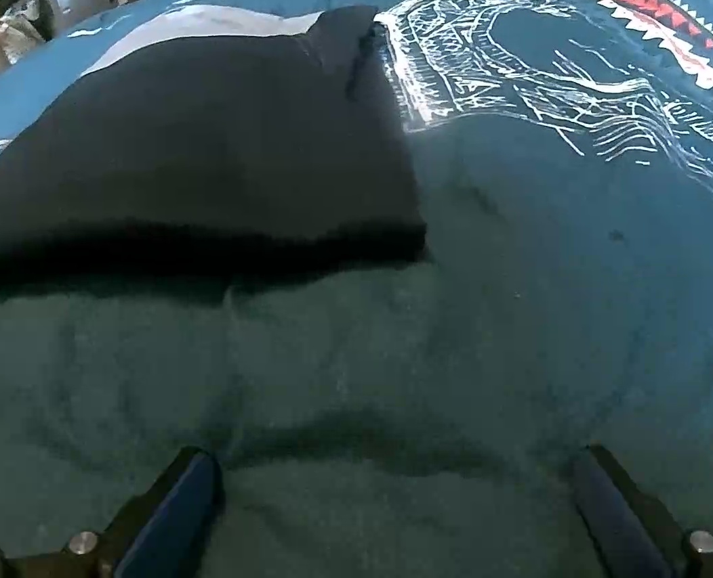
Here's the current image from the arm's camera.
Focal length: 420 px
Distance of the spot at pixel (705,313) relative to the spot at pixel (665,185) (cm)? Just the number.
6.8

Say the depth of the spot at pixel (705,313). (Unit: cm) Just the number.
9.5

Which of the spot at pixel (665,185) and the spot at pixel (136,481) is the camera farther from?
spot at pixel (665,185)

